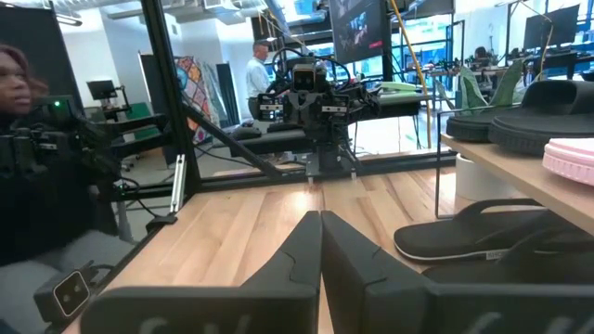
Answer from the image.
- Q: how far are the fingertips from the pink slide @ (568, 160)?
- 22.9 centimetres.
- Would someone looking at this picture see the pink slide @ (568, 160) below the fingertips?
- No.
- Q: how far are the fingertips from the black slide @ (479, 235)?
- 38.9 centimetres.
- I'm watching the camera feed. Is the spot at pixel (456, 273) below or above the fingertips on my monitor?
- Below.
